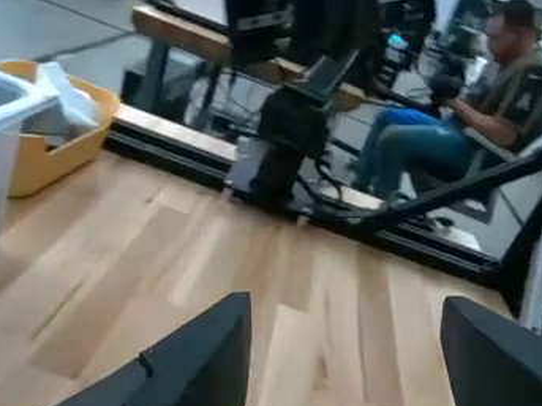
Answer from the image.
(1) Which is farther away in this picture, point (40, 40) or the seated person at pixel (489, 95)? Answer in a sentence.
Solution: Point (40, 40) is farther.
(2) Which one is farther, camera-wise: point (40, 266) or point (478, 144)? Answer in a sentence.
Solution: I'd go with point (478, 144).
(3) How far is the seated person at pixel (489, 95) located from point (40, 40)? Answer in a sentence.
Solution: That's roughly 119.3 inches.
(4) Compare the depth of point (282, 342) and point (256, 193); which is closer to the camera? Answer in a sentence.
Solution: Point (282, 342) sits closer.
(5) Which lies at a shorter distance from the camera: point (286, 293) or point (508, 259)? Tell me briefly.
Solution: Should be point (286, 293).
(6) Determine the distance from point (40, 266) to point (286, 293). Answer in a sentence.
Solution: That's roughly 9.6 inches.
